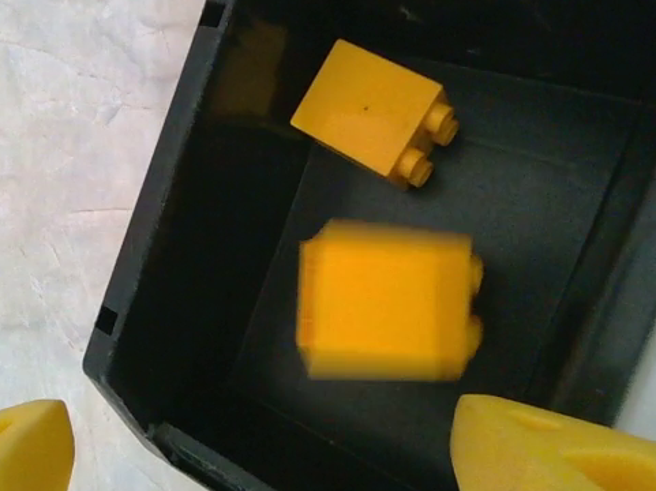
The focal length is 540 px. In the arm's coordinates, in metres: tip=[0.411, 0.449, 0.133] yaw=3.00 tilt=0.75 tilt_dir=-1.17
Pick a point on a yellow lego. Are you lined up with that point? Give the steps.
Yellow lego: at (368, 107)
Where the gripper would land if lowered vertically: (394, 368)
Offset right in the picture ≈ 0.005 m, ignoring height (the point only appears left of the landing spot because of the viewpoint)
Offset up in the picture ≈ 0.083 m
Picture right, in the arm's axes = (cos(yaw), sin(yaw)) = (cos(3.00), sin(3.00)) = (-0.990, 0.141)
Picture up, in the arm's axes = (-sin(yaw), cos(yaw)) = (-0.141, -0.990)
Move = offset right · picture right + offset up · picture up = 0.005 · (-0.990, 0.141) + 0.083 · (-0.141, -0.990) = (-0.017, -0.081) m
New position = tip + move = (0.411, 0.449) + (-0.017, -0.081) = (0.394, 0.368) m
Length of the move = √((-0.017)² + (-0.081)²) = 0.083 m
Lined up (within 0.02 m)? 0.083 ≥ 0.02, so no
